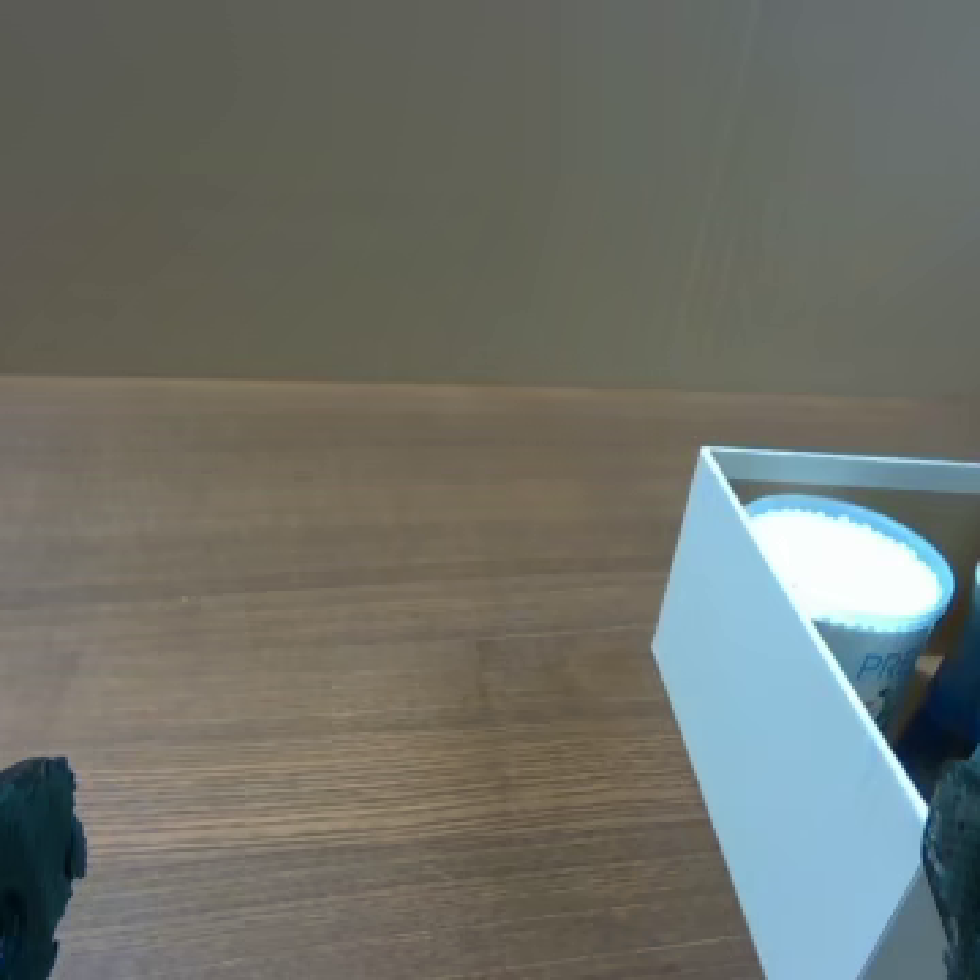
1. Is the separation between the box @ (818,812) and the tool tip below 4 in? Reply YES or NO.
NO.
